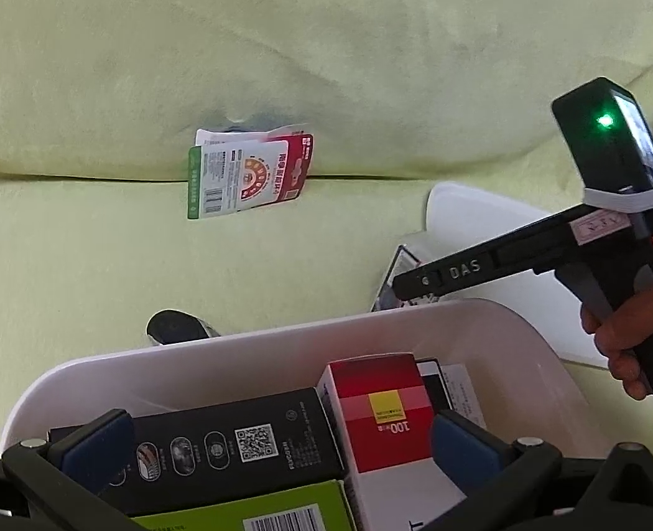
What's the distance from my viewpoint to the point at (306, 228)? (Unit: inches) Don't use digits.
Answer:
Seventeen inches.
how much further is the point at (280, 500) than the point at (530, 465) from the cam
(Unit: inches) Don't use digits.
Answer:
Four inches.
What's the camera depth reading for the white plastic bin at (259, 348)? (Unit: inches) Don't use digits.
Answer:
Eight inches.
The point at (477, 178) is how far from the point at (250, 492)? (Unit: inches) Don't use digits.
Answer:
Nineteen inches.
